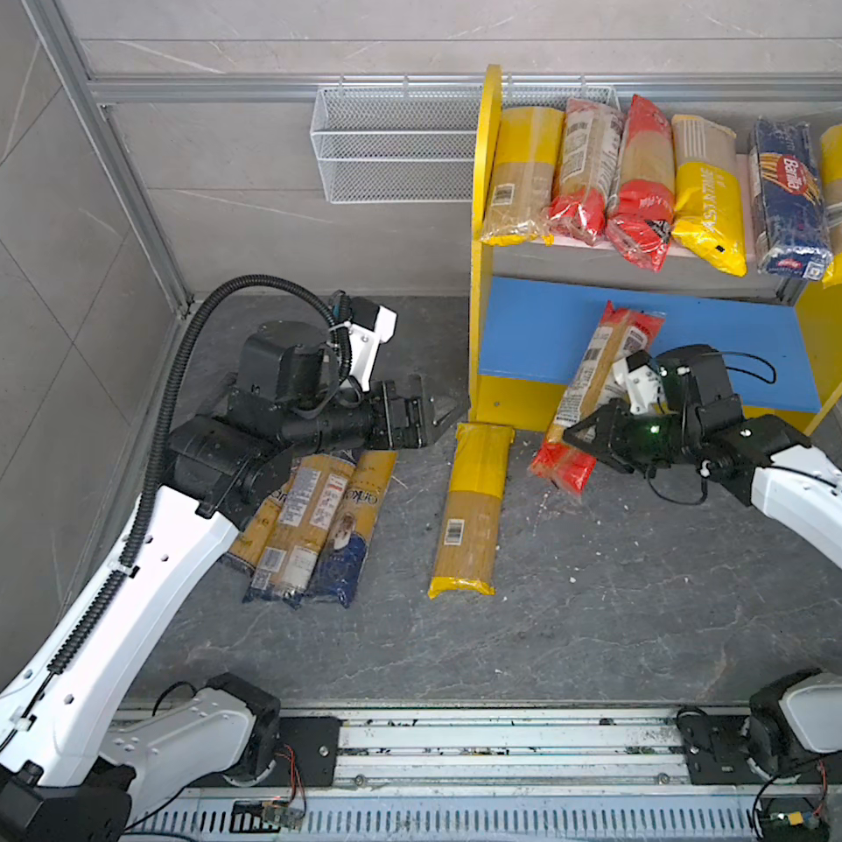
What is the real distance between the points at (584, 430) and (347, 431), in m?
0.340
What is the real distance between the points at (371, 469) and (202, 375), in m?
0.379
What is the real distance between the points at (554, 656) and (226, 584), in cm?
45.1
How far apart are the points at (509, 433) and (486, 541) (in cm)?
19.2
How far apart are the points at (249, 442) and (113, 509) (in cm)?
67.0
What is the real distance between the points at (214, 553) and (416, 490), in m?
0.525
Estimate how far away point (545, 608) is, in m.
0.859
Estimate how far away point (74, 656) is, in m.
0.401
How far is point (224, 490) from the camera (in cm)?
45.6
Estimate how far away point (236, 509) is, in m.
0.475
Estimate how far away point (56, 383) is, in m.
0.889
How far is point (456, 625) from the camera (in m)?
0.849
